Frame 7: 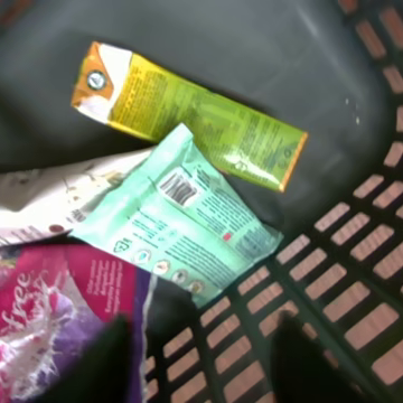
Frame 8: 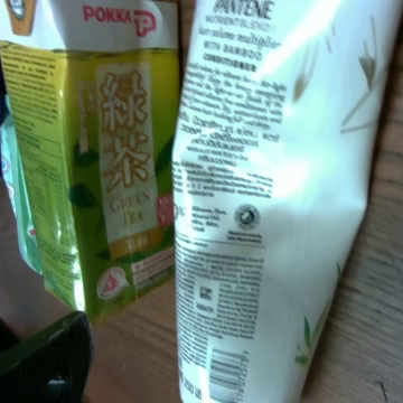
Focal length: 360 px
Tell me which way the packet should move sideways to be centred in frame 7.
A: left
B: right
B: right
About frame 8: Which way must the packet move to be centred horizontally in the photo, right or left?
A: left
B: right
A: left
